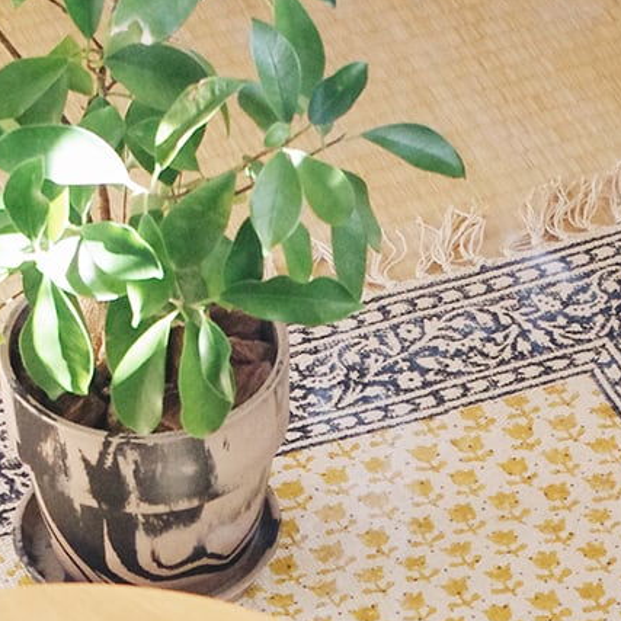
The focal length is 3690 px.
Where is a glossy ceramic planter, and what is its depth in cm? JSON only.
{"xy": [151, 495], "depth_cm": 217.1}
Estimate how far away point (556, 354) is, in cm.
245.1
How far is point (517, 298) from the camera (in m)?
2.495
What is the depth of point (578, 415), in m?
2.409
